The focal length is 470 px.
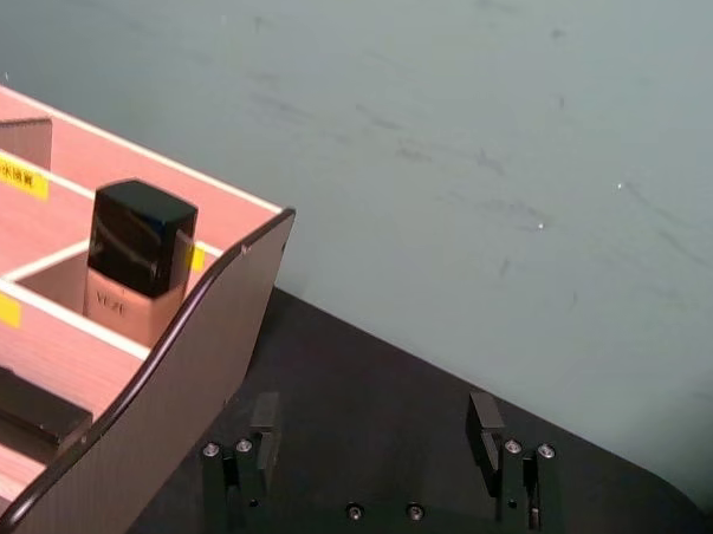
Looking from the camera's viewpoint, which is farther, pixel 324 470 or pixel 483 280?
pixel 483 280

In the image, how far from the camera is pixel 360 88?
38.8cm

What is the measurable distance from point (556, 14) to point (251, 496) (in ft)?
1.191

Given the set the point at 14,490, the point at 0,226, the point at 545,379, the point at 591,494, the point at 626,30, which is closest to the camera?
the point at 14,490

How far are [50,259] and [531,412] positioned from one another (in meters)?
0.411

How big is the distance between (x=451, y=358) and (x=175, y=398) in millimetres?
304

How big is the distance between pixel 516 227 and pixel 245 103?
265mm

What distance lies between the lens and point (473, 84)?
36.4cm

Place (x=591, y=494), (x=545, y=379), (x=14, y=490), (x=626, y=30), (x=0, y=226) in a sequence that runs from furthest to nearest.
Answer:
(x=545, y=379)
(x=591, y=494)
(x=626, y=30)
(x=0, y=226)
(x=14, y=490)

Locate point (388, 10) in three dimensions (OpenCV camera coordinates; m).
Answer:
(0.025, -0.202, 0.361)

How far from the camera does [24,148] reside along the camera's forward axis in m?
0.270

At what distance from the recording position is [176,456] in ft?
0.821

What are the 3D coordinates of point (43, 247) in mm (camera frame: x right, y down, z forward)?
(-171, -11, 250)

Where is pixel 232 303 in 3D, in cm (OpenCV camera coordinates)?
(-6.1, 1.8, 22.7)

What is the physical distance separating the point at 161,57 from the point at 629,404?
1.772ft

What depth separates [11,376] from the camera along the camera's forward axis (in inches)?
7.73

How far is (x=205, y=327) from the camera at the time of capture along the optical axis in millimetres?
205

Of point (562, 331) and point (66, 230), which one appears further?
point (562, 331)

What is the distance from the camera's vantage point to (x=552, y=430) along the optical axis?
0.435 m

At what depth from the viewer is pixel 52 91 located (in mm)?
477

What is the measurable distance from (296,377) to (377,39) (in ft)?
0.902

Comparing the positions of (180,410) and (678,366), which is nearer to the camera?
(180,410)

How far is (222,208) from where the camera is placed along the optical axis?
27.4cm
